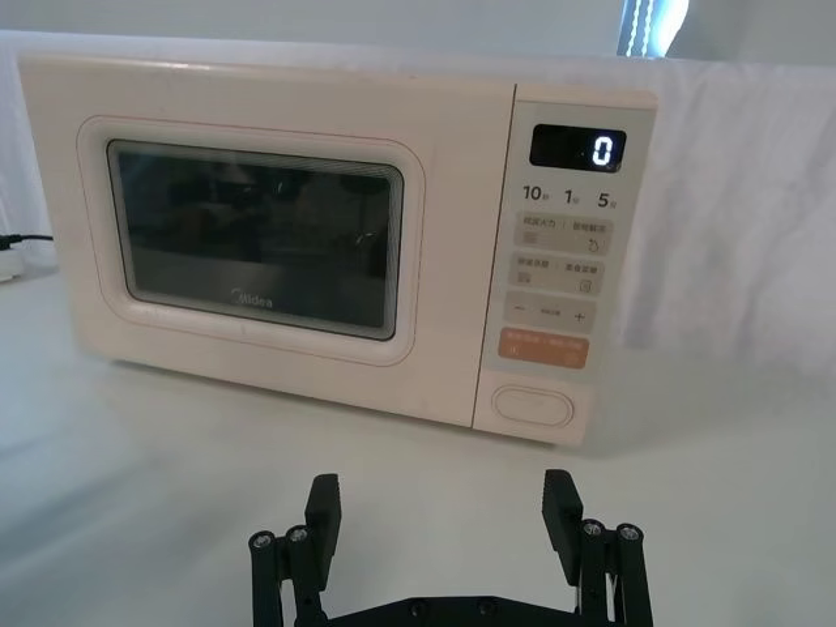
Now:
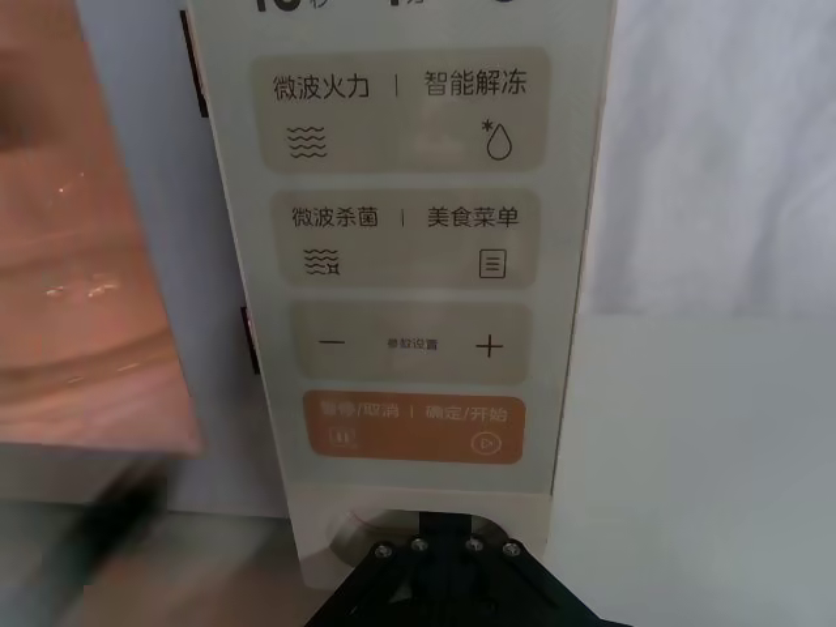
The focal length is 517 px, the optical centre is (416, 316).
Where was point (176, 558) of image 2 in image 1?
[398, 418]
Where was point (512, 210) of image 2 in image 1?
[595, 268]
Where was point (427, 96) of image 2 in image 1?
[573, 229]
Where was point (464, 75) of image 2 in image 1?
[586, 225]
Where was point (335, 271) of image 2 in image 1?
[528, 281]
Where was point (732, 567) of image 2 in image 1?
[678, 461]
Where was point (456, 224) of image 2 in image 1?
[575, 270]
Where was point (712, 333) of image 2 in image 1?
[699, 366]
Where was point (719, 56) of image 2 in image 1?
[720, 195]
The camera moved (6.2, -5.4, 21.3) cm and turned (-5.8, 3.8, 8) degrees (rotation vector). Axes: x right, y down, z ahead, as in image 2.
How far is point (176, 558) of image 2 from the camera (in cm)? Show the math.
Same point in image 1: (398, 418)
Lens distortion: small
With the camera's turn undone = (398, 418) rotated by (5.8, -3.8, -8) degrees = (375, 369)
Disparity in x = 375 - 176 = 199 px
Pixels from centre = 375 - 416 = -41 px
Depth = (focal length · move right - pixels from centre · move ahead) / disparity = (517 · 6.2 - (-41) · 21.3) / 199 = (3205.4 - (-873.3)) / 199 = 4078.7 / 199 = 20.5 cm
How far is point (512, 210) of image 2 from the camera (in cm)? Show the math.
Same point in image 1: (595, 268)
Lens distortion: small
With the camera's turn undone = (595, 268) rotated by (5.8, -3.8, -8) degrees = (548, 194)
Disparity in x = 548 - 512 = 36 px
Pixels from centre = 548 - 416 = 132 px
Depth = (focal length · move right - pixels from centre · move ahead) / disparity = (517 · 6.2 - 132 · 21.3) / 36 = (3205.4 - 2811.6) / 36 = 393.8 / 36 = 10.9 cm
